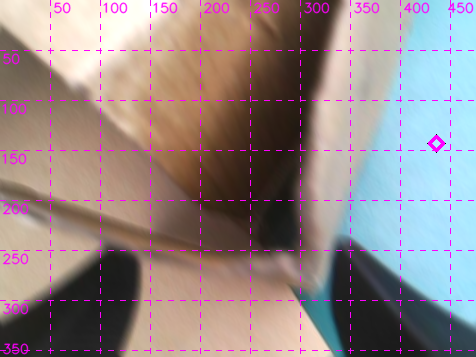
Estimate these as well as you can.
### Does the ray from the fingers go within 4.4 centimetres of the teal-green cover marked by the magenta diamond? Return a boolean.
false

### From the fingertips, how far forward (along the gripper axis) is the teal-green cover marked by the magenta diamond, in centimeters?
11.6

